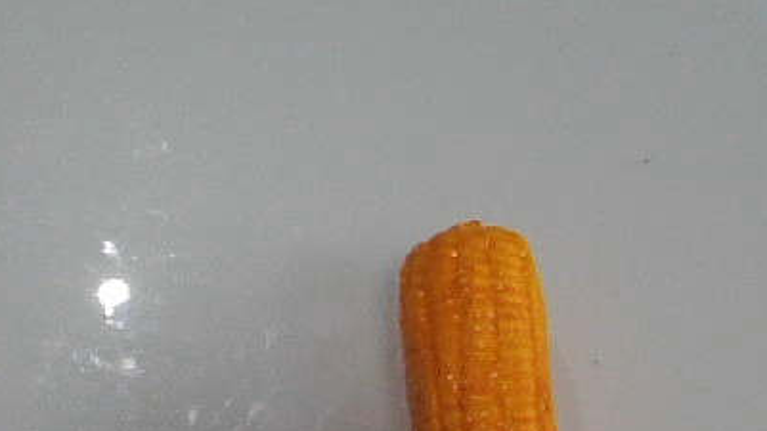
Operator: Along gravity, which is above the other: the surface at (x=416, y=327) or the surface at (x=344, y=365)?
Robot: The surface at (x=416, y=327) is higher.
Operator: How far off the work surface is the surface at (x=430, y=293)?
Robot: It's 0.042 m up.
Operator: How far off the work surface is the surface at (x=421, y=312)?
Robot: Its height is 0.040 m.
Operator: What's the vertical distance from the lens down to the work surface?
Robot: The camera is at 0.290 m.
